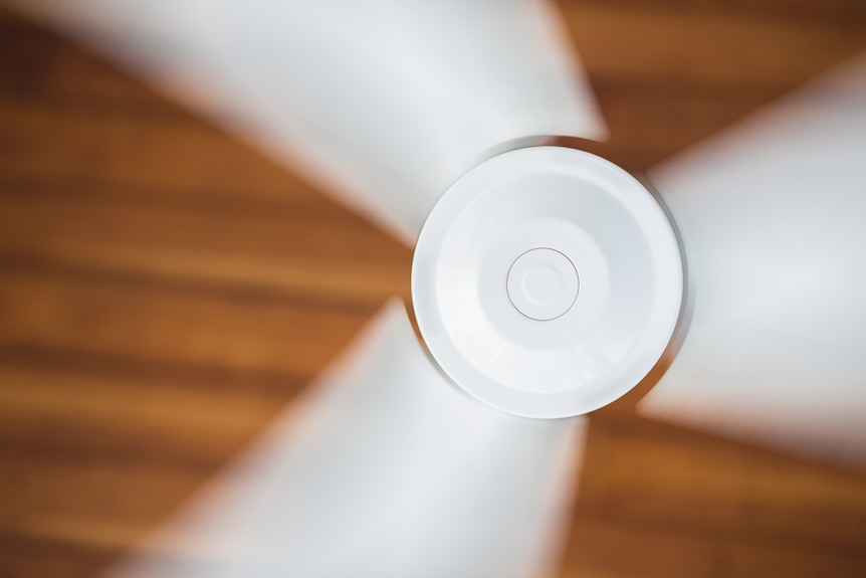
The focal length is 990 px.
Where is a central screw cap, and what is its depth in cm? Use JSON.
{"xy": [543, 283], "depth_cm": 62.6}
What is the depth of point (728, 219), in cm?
72.5
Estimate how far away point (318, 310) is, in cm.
76.8
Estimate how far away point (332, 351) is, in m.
0.76
